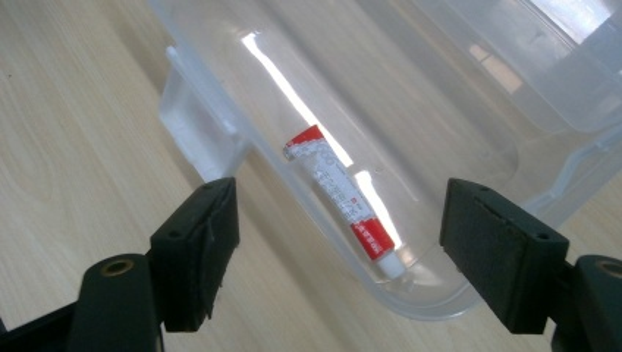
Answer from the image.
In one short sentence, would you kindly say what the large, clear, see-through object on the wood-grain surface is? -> It is a transparent plastic container.
Estimate the real-world distance between pixel column 324, row 153 and pixel column 71, row 30. Reply in plain English. -> Estimated: 0.261m.
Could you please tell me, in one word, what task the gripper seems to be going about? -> Grasping
distance from camera to the tube at column 338, row 192? Reply in plain English. -> Close to 0.231m.
What's the spatial distance between the tube at column 338, row 192 and pixel column 65, row 257? Reply in plain English. -> 0.208m or so.
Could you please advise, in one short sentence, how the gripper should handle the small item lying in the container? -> Grip it gently across its narrow width, so that it isn't squeezed hard enough to burst or leak.
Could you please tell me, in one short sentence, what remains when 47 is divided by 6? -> The remainder is 5, since 6 times 7 is 42.
